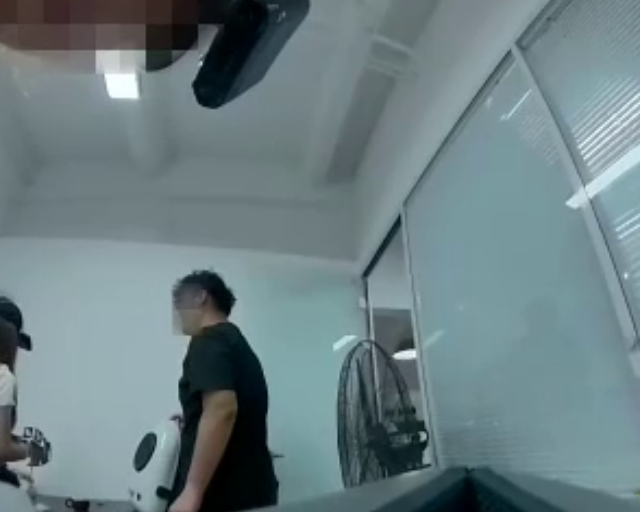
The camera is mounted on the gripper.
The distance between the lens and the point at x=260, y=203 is 3.035 metres.
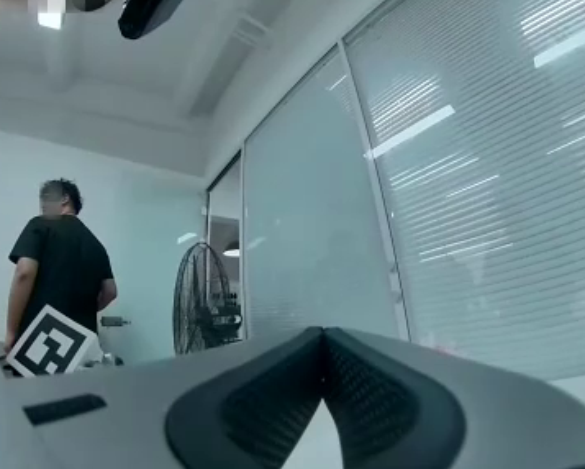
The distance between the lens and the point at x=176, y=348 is 1.364 metres.
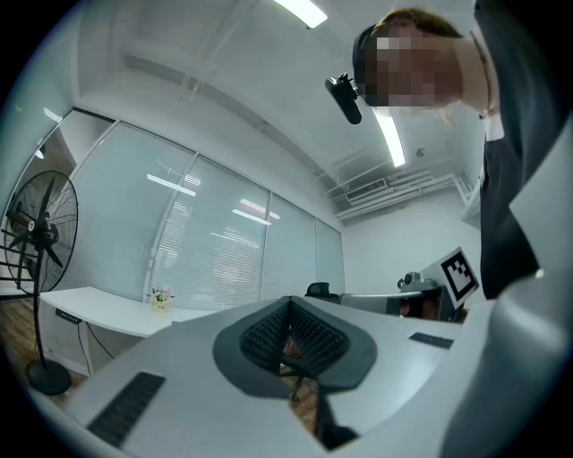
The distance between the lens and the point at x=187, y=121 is 1.171 metres.
